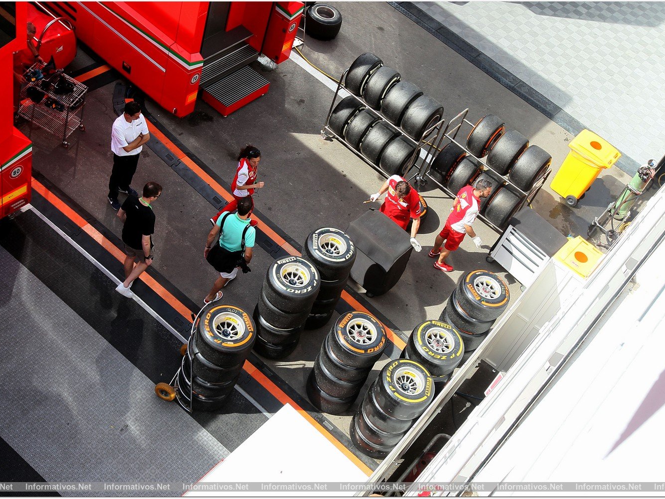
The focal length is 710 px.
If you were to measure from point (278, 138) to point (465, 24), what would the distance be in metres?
5.71

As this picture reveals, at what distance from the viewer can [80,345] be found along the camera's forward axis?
8.60m

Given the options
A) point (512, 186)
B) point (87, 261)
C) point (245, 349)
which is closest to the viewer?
point (245, 349)

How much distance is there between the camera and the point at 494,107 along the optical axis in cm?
1353

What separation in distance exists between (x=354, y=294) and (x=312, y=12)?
6.17 m

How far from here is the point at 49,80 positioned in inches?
406

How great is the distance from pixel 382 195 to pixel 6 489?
689cm

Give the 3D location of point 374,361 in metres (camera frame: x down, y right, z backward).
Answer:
(1.27, 0.48, -8.07)

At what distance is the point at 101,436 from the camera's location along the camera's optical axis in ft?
26.2

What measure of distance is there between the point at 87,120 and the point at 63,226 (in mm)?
2159

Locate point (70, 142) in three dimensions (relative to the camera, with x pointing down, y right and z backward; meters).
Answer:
(-1.60, -3.91, -10.66)

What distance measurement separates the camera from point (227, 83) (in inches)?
469

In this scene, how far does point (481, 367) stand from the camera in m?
9.89

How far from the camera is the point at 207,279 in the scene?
9.73 m

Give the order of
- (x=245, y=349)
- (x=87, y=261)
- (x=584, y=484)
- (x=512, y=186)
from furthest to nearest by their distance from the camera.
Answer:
(x=512, y=186), (x=87, y=261), (x=245, y=349), (x=584, y=484)

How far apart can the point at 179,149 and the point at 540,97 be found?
7247 mm

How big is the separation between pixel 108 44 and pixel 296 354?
5978mm

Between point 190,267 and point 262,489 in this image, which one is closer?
point 262,489

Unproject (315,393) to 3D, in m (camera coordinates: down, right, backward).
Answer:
(1.77, -0.21, -8.76)

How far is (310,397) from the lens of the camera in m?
8.89

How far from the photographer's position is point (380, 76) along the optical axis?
1126 cm

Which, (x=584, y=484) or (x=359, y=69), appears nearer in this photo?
(x=584, y=484)

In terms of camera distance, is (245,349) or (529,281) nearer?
(245,349)
